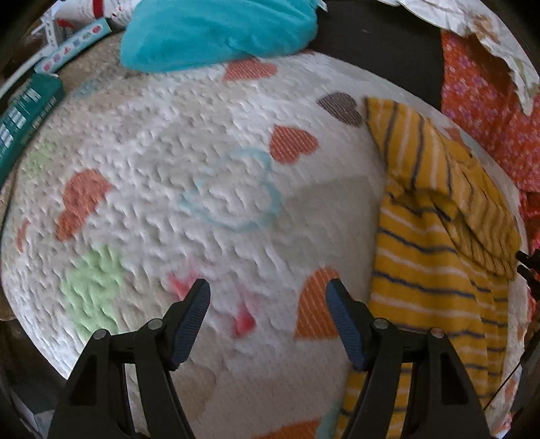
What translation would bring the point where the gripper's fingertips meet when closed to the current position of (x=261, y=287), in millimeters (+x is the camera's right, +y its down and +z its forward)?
(-5, 11, 22)

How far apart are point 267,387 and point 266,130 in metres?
0.251

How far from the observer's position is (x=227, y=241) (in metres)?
0.165

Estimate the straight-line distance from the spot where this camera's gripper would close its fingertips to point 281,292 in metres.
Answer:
0.028

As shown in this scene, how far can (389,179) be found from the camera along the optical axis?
0.621 feet

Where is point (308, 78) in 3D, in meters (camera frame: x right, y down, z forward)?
(0.066, -0.241, 0.269)

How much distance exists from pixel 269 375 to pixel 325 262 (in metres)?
0.100

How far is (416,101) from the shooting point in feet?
0.994

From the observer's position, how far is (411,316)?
13.5 centimetres

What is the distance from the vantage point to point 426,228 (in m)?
0.157

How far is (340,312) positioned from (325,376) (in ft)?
0.305

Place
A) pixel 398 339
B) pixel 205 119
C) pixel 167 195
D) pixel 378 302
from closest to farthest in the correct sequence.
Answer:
pixel 398 339
pixel 378 302
pixel 167 195
pixel 205 119

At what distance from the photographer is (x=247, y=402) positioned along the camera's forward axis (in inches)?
4.48

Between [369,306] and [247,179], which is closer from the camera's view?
[369,306]

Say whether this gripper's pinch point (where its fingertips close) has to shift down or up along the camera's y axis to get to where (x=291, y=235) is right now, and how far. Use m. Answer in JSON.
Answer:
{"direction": "up", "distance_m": 0.028}

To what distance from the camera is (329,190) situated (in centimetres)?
19.5

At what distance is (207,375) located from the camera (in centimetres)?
11.9

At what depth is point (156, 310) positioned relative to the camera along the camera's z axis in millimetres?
133

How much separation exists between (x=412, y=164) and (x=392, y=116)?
8.6 centimetres

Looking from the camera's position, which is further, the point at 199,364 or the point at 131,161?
the point at 131,161

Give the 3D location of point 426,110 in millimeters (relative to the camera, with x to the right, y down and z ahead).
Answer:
(340, -248, 294)

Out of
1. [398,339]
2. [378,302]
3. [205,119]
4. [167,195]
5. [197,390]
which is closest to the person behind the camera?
[398,339]

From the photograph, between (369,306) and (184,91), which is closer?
(369,306)

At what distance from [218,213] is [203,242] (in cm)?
2.9

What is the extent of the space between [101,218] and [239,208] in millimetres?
141

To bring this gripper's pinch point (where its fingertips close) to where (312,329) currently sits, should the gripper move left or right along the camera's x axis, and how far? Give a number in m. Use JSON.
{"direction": "right", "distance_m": 0.034}

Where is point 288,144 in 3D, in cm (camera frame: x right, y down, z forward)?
(2.2, -9.0, 21.5)
